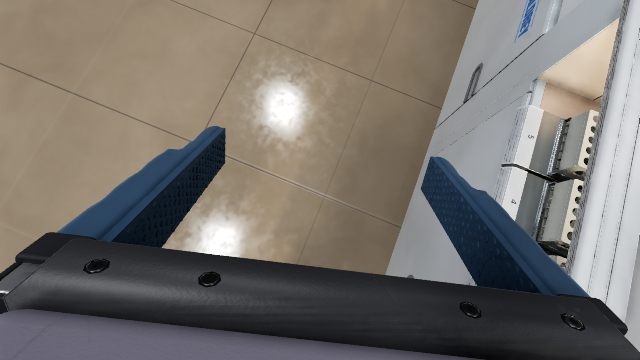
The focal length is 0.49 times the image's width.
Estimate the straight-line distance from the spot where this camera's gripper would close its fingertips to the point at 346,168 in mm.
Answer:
1239

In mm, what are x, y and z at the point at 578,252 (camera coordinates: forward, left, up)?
(356, -284, -80)

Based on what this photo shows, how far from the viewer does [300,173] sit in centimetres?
142.3

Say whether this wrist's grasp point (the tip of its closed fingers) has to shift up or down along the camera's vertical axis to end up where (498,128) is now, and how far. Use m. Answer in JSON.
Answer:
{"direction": "up", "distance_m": 0.111}

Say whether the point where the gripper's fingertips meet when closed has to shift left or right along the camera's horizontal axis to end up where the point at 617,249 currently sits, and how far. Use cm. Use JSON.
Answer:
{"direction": "right", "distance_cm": 30.6}

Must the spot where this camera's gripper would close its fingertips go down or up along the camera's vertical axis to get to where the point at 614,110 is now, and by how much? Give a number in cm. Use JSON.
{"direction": "up", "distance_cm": 7.1}

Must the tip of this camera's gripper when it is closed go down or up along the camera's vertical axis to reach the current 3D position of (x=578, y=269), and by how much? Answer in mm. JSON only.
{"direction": "down", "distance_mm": 110}

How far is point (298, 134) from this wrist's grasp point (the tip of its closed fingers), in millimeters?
1270

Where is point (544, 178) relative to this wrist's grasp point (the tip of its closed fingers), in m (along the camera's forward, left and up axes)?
(0.399, -0.416, -0.010)

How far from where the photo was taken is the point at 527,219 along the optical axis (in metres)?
0.578

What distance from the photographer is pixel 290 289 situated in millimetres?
71

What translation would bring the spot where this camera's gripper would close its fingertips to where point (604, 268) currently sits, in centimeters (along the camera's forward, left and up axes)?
(13.0, -29.2, -10.5)

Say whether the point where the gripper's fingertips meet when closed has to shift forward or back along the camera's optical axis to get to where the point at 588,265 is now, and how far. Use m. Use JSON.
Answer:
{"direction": "forward", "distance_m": 0.138}

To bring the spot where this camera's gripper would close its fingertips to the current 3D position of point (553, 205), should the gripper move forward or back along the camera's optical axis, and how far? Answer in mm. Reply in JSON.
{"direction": "forward", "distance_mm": 348}

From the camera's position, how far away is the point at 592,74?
0.641m

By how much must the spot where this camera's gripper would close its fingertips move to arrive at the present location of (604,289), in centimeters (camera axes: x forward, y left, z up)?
(12.3, -28.6, -12.5)

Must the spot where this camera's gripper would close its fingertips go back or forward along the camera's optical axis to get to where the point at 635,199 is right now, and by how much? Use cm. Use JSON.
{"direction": "forward", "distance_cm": 13.9}

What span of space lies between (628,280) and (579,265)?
0.129ft

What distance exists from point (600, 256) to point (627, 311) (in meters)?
0.055

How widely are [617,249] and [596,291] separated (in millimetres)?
50
